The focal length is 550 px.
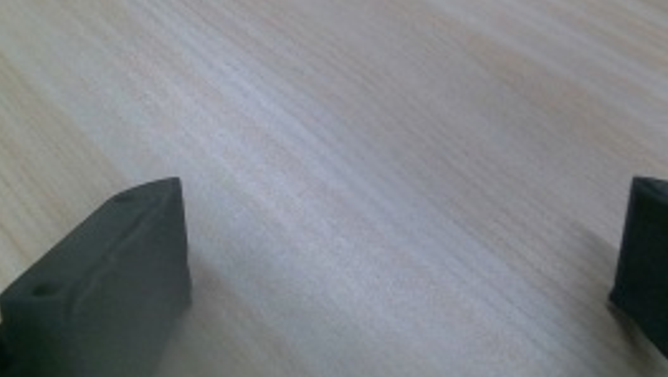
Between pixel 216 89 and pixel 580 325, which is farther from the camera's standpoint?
pixel 216 89

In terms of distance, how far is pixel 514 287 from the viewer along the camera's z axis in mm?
102

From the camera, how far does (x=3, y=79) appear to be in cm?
12.8

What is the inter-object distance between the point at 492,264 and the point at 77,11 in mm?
116

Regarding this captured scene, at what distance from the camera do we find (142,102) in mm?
124

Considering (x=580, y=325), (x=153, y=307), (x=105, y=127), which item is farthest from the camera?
(x=105, y=127)

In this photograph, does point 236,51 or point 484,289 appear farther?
point 236,51

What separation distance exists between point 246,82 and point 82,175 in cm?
4.0

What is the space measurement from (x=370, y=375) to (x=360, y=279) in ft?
0.057

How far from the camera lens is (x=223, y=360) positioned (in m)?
0.098

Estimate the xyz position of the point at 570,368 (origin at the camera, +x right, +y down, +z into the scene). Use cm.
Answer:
(4.1, 3.1, 9.5)

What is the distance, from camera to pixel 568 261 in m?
0.104

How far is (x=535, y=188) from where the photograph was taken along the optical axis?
11.1 centimetres

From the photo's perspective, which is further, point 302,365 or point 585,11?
point 585,11

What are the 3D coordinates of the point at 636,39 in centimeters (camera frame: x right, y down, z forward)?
(7.3, -3.6, 12.9)

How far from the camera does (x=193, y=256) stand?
0.352 feet

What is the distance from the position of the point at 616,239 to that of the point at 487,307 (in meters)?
0.030

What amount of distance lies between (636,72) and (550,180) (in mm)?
38

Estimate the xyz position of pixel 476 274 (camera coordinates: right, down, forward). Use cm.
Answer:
(2.7, 1.6, 10.3)

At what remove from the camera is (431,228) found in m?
0.108

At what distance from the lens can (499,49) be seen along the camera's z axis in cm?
12.8

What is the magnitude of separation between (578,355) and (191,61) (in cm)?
10.2

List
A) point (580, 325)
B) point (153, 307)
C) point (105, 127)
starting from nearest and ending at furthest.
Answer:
point (153, 307)
point (580, 325)
point (105, 127)
